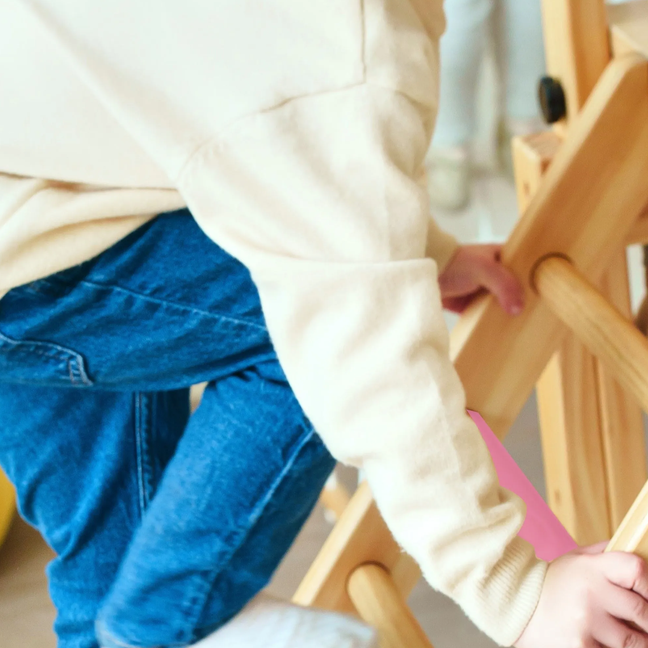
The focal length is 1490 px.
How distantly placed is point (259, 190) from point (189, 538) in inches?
8.3

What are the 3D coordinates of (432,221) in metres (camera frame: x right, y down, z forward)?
(0.06, -0.06, 0.84)

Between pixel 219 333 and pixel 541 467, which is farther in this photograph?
pixel 541 467

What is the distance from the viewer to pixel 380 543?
1.00 meters

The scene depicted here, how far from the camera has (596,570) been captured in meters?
0.70

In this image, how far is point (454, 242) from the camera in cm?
98

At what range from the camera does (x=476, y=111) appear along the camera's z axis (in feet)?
6.51

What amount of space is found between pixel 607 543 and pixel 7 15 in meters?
0.41

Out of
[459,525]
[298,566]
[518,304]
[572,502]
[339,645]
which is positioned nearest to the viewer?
[459,525]

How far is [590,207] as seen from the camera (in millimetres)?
985

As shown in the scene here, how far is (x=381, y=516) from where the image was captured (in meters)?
0.94

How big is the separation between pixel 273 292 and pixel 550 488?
1.90 ft

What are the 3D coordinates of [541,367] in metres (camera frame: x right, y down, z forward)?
(0.15, 0.03, 1.01)

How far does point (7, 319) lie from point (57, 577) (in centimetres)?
18

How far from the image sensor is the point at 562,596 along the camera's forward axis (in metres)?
0.70

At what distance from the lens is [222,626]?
32.4 inches

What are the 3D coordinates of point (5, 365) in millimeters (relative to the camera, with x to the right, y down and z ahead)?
(-169, 22, 792)

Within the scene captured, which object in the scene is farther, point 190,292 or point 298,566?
point 298,566

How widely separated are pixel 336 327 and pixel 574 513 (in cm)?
51

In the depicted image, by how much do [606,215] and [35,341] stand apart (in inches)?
16.0

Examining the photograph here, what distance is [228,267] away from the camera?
0.78 m

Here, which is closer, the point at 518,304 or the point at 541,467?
the point at 518,304

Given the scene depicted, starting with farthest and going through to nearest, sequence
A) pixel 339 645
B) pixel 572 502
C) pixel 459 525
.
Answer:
pixel 572 502 > pixel 339 645 > pixel 459 525
